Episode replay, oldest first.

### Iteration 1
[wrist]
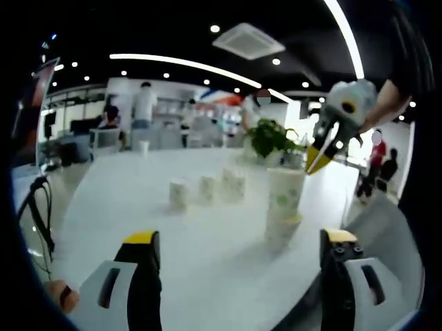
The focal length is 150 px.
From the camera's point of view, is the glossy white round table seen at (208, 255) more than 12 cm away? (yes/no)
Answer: yes
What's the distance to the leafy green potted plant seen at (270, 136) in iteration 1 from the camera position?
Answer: approx. 84.7 cm

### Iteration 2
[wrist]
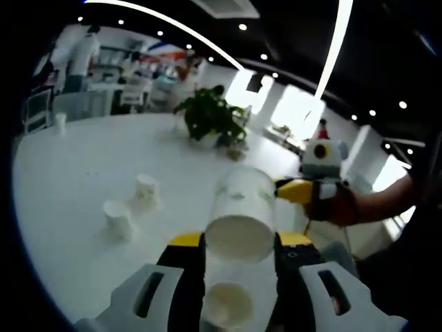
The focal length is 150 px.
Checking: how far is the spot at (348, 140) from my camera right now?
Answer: approx. 400.8 cm
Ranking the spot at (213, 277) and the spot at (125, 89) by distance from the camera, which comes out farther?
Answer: the spot at (125, 89)
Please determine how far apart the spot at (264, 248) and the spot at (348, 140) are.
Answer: approx. 563.6 cm

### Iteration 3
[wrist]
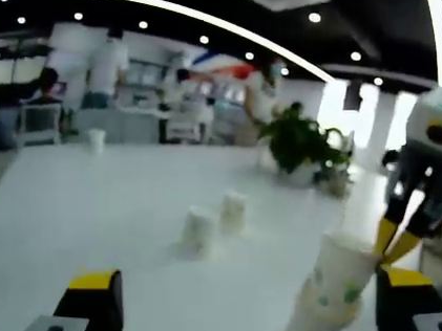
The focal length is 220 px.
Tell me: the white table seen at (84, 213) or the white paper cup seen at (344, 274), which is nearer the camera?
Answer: the white paper cup
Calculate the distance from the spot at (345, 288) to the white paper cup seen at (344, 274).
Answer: approx. 1.7 cm
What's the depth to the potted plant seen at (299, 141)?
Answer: approx. 76.2 cm
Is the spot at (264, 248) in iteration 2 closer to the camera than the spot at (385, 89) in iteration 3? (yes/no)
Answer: yes
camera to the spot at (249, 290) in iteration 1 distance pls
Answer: approx. 17.5 cm

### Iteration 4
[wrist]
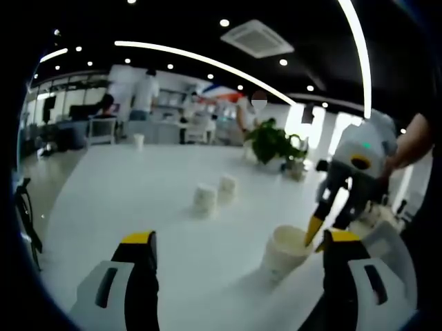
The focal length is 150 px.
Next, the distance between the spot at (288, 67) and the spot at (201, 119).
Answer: approx. 262.1 cm
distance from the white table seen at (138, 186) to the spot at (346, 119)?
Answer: approx. 569.8 cm

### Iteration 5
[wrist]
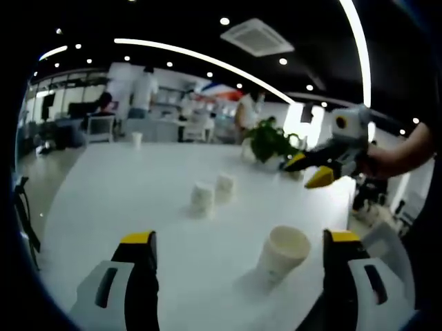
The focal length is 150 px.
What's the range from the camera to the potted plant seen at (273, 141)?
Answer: approx. 77.8 cm
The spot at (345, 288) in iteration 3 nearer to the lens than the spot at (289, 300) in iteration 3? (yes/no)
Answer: yes
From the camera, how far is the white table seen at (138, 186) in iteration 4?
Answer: approx. 41.3 cm
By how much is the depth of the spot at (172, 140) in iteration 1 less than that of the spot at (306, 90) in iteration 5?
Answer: 285.6 cm
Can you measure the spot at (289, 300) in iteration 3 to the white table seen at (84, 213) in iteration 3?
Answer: approx. 43.6 cm
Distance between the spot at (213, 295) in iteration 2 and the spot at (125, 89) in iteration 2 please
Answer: approx. 295.0 cm
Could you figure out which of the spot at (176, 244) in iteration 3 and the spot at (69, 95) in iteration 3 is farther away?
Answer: the spot at (69, 95) in iteration 3
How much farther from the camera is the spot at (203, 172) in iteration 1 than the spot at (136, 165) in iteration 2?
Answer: 27.4 cm
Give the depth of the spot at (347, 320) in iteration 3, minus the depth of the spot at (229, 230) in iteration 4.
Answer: -18.9 cm
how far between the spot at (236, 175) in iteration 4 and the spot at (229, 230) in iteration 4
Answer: approx. 40.2 cm
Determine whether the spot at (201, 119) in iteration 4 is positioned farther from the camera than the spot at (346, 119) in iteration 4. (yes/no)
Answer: no
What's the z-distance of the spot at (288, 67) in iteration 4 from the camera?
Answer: approx. 295.4 cm
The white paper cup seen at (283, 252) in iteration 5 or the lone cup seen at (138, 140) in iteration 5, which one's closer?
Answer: the white paper cup
